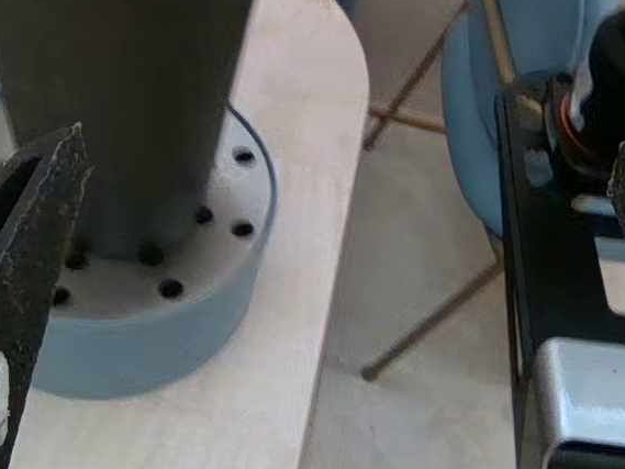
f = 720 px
Looking at this photo, would you say the spot at (438, 225) is nearer to the camera than the cup seen at (109, 30)? Return a boolean.
Answer:
False
Estimate how far from the lens the spot at (214, 392) is.
Answer:
Close to 26.1 cm.
What's the distance to the spot at (343, 327) from the camera position?
Answer:
The depth is 119.6 cm.
closer one? the spot at (328, 140) / the spot at (278, 389)
Answer:
The spot at (278, 389) sits closer.
What's the distance between the cup seen at (109, 30) and the spot at (194, 100)?
Answer:
Estimated: 3.5 cm.
How far does the spot at (194, 100) lie from the point of view of this shot?
Answer:
Depth: 18.3 cm.
how far away is the spot at (438, 225) from the spot at (328, 140)
Answer:
That's roughly 104.6 cm.
